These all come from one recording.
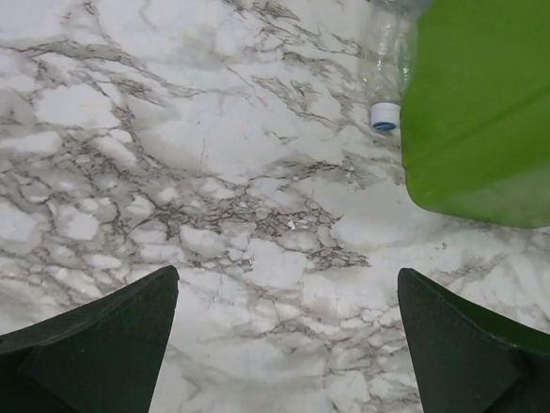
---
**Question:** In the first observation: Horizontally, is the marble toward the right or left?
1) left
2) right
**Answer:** 1)

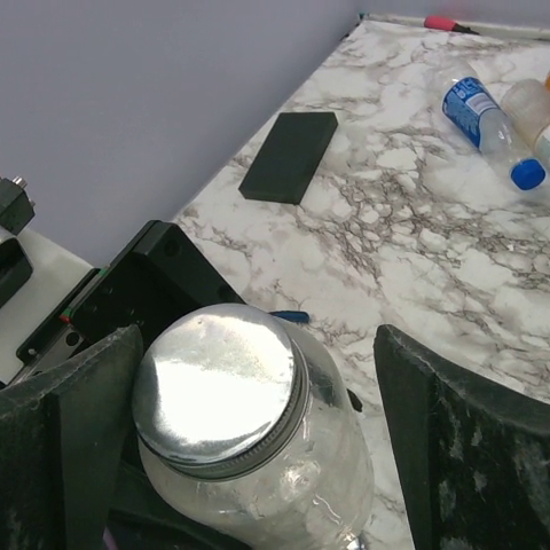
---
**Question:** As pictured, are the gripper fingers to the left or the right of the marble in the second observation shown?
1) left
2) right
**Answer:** 1)

